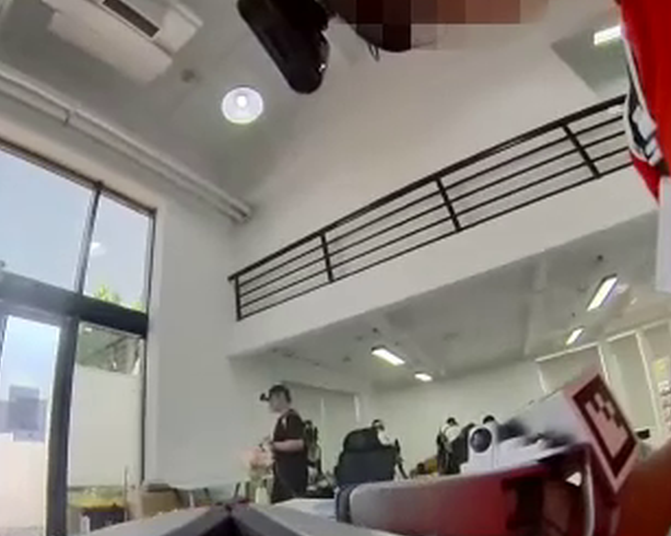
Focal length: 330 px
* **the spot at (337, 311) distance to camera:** 3.15 meters
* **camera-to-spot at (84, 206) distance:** 2.85 meters
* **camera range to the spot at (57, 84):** 2.58 meters
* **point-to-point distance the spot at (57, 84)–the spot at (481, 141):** 4.16 meters
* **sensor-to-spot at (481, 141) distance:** 3.24 meters
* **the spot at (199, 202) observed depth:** 4.09 meters
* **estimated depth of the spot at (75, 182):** 2.84 meters
